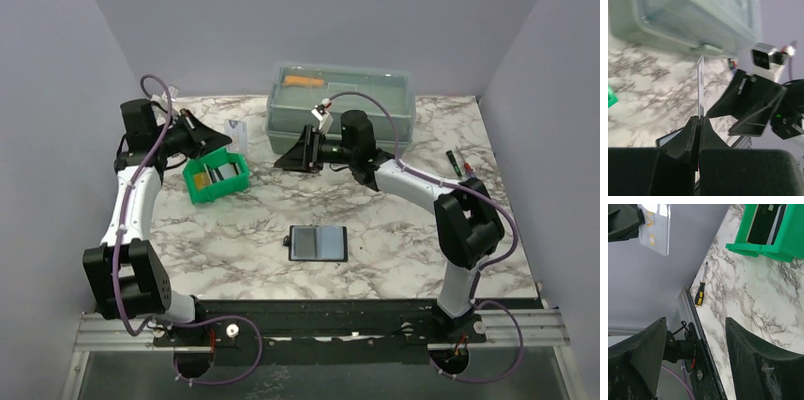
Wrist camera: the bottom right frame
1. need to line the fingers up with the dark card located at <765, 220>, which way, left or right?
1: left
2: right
2: right
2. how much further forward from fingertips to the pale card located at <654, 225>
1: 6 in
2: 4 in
2: 4 in
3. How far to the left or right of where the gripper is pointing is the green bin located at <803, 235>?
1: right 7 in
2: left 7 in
1: right 7 in
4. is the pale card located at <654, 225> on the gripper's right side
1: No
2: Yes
1: No
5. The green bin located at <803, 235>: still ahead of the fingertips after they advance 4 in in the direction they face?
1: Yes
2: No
1: Yes
